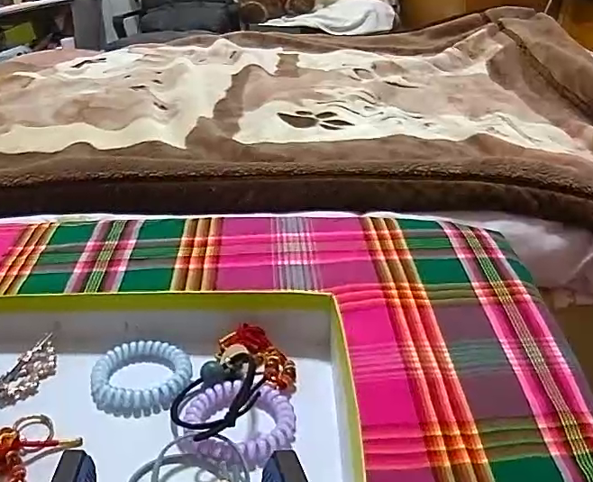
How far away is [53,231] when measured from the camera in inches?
17.03

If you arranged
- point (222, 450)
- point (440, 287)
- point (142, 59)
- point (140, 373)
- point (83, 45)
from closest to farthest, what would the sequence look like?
point (222, 450)
point (140, 373)
point (440, 287)
point (142, 59)
point (83, 45)

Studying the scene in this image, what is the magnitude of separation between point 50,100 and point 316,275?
0.899m

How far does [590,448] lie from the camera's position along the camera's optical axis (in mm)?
243

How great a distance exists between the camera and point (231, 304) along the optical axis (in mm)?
303

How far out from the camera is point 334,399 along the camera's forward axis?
0.901 ft

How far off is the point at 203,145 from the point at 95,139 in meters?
0.203

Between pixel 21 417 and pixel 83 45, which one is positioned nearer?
pixel 21 417

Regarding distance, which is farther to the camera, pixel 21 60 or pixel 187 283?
pixel 21 60

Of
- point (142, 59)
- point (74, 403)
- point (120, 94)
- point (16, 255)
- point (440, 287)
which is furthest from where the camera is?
point (142, 59)

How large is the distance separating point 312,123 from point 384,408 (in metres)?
0.719

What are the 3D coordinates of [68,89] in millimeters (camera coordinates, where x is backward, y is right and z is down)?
(-1150, -493, -357)

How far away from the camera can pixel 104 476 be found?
0.221 meters

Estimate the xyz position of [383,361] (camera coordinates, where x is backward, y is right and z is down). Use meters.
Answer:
(-0.302, 0.050, 0.065)

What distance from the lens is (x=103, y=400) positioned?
0.846ft

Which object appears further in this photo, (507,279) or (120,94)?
(120,94)

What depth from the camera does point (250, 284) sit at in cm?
36.9

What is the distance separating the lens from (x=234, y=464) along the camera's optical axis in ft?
0.761

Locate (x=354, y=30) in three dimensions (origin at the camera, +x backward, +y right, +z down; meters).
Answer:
(-2.207, 0.272, -0.880)

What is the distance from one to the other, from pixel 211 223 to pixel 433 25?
5.451 ft

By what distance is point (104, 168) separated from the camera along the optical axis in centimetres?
58.2

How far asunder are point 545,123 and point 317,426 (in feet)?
3.272

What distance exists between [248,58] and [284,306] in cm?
120.1
